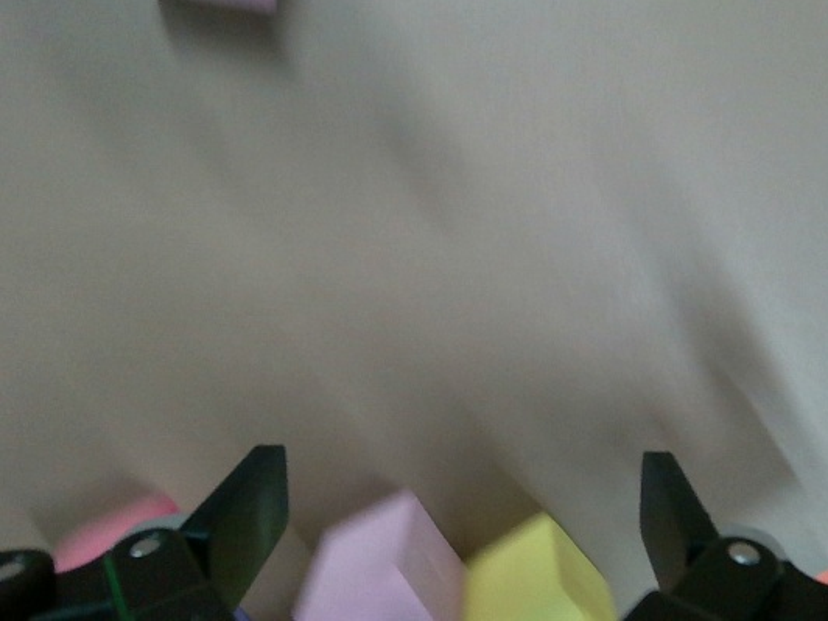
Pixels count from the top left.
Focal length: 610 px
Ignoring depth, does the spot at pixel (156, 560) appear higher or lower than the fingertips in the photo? lower
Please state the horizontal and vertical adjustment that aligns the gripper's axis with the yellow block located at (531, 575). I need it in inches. right 1.0 and down 4.7
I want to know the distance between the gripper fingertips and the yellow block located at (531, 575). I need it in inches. 7.3
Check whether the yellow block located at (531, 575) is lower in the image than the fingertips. yes
